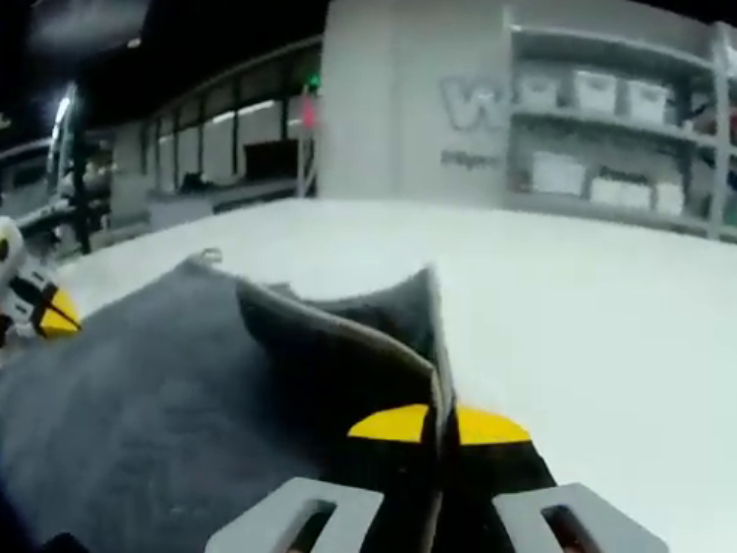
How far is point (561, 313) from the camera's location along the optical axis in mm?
237

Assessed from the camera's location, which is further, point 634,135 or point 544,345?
point 634,135

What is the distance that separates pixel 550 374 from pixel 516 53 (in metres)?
2.458

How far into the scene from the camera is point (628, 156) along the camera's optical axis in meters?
1.669

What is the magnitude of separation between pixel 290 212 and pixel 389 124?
1.876 metres

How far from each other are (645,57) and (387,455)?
2.447m

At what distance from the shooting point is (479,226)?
1.877 feet

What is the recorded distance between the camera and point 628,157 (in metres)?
1.673

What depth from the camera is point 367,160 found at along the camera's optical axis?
2506 mm

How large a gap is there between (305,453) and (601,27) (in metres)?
2.978

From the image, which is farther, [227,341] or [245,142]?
[245,142]

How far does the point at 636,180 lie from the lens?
1.693 meters

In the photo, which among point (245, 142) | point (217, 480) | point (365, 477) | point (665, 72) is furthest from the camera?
point (245, 142)

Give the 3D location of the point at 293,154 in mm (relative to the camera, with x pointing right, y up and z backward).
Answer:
(-811, 1227, -3053)

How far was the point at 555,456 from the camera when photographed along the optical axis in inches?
4.32

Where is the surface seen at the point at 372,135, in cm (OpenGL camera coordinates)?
(0.3, 114.4, -241.4)

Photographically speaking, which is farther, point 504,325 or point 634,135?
point 634,135

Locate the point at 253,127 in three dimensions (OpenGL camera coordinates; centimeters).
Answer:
(-163.6, 193.5, -375.3)

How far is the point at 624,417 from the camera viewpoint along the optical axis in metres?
0.117

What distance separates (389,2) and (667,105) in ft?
8.068

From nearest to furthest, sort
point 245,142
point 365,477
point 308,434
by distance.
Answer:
1. point 365,477
2. point 308,434
3. point 245,142

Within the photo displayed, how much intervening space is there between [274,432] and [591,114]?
197.9cm

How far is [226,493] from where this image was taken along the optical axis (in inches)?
3.66
